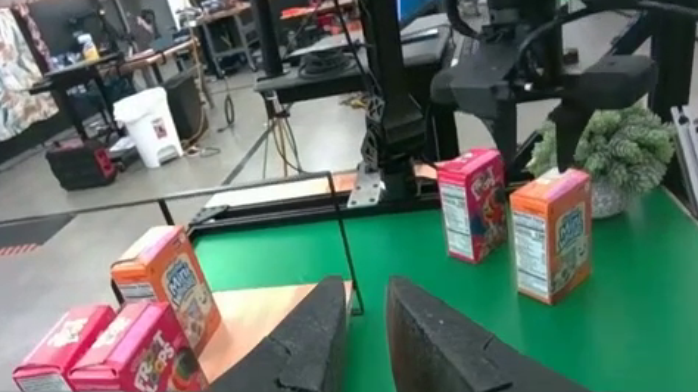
How long does the orange box near (x=551, y=208) measure from end to end (inches)? Format: JSON
Answer: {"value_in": 5.4}
Report the point-to-point distance between the orange box near (x=551, y=208) and the pink-red cereal box near (x=470, y=177). Report lengths in inches. Format: JSON
Answer: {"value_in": 4.4}
Report the depth value at the orange box near (x=551, y=208). Report lengths in inches. Format: JSON
Answer: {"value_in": 17.6}
